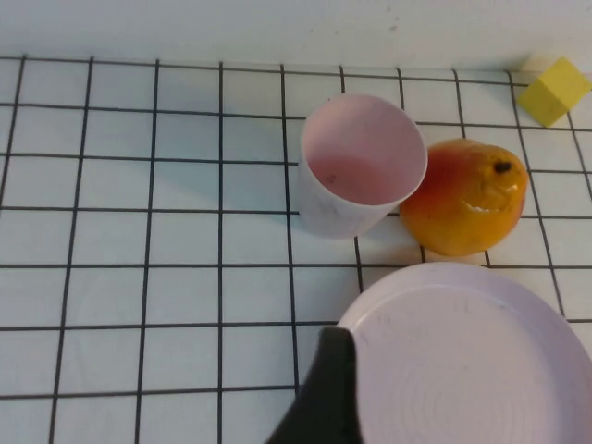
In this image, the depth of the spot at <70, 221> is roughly 15.5 inches.
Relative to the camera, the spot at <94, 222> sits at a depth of 15.6 inches.
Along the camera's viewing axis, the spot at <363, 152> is 16.3 inches out.
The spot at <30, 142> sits 16.3 inches from the camera.
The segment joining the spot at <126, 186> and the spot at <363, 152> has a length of 6.9 inches.
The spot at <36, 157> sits 16.2 inches from the camera.
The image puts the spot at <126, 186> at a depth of 16.2 inches.
